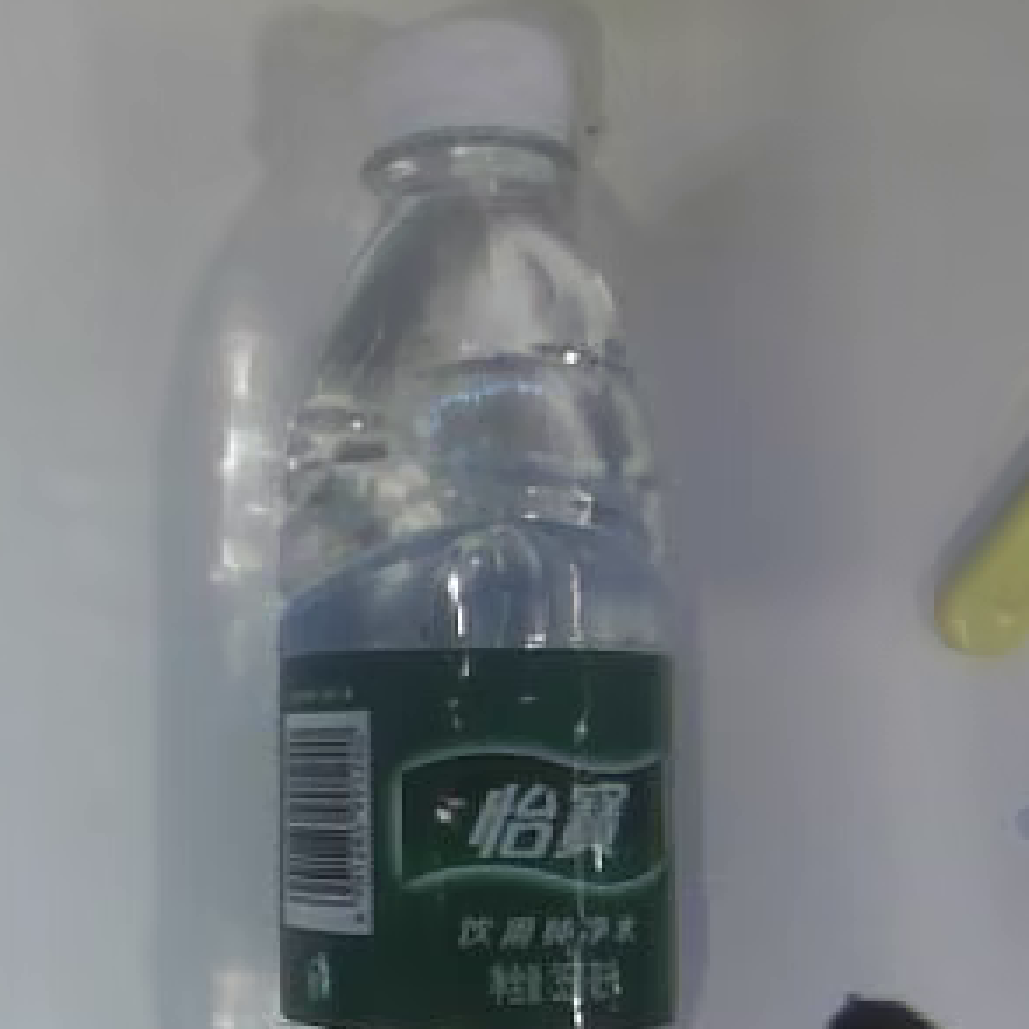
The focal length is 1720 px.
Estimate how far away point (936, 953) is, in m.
0.300
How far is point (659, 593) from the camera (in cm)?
25.2
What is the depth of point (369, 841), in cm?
24.0
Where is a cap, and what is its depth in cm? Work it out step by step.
Location: (446, 75)
Edges: (365, 80), (572, 80)
Apparent span = 572 - 365 = 207 px
True span ≈ 3.1 cm
Depth = focal length · true span / apparent span = 1720 · 3.1 / 207 = 25.8 cm
